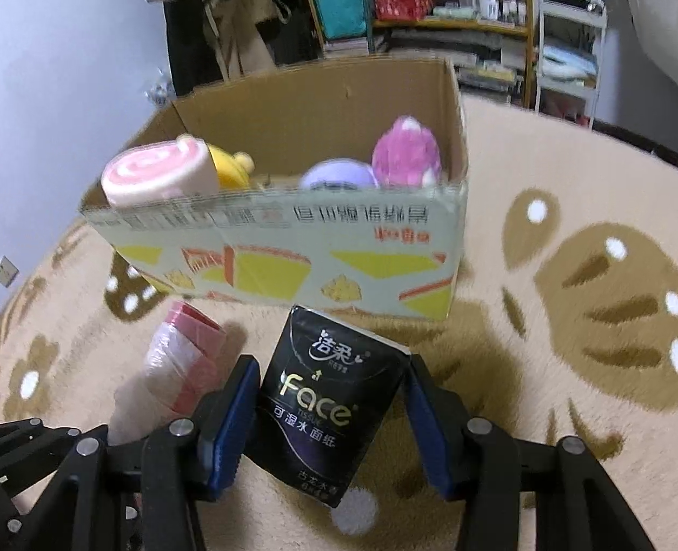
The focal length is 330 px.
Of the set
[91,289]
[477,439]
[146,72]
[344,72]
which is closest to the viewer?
[477,439]

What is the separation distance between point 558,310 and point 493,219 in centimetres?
8.9

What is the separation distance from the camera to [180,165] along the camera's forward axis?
17.3 cm

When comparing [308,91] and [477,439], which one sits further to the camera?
[308,91]

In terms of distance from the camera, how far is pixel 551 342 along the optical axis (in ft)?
0.57

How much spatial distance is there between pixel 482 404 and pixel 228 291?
0.18m

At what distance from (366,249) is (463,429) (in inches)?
3.80

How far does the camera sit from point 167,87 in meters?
0.95

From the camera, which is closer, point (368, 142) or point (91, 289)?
point (368, 142)

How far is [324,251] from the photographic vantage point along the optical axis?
16.3 cm

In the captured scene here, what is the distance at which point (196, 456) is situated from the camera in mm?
68

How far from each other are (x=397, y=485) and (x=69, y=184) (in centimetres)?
130.0

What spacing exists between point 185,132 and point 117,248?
0.440ft

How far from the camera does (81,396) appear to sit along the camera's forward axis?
0.21 m

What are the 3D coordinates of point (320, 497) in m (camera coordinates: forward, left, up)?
(0.098, 0.006, -0.078)

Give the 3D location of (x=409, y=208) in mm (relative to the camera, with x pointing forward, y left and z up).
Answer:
(126, -27, 26)

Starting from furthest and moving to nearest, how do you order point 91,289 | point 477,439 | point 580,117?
point 580,117 > point 91,289 > point 477,439

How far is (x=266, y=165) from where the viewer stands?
30.2 cm

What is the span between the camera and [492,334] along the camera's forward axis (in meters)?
0.19

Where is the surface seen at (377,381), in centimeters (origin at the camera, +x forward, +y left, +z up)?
(10.2, -1.2, -3.4)

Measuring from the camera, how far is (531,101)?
30.49 inches

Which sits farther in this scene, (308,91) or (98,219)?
(308,91)

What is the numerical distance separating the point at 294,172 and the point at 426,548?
310 millimetres
